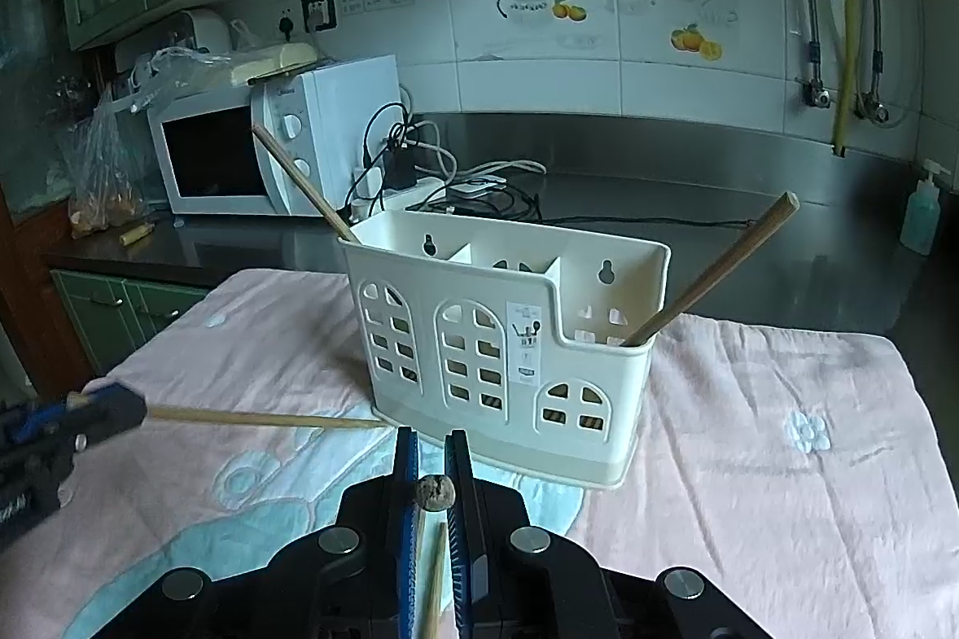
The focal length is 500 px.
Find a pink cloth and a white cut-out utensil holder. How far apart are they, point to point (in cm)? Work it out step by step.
Pink cloth: at (751, 497), depth ≈ 25.5 cm
White cut-out utensil holder: at (498, 334), depth ≈ 26.7 cm
Gap in the image plane ≈ 19.9 cm
Depth gap = 26.7 - 25.5 = 1.2 cm
Straight-line distance = sqrt(gap in the image plane^2 + depth gap^2) = sqrt(19.9^2 + 1.2^2) = 19.9 cm
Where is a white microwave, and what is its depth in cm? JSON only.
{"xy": [216, 151], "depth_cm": 82.7}
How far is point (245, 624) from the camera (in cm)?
6.5
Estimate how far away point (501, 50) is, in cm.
87.3
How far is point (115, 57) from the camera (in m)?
1.035
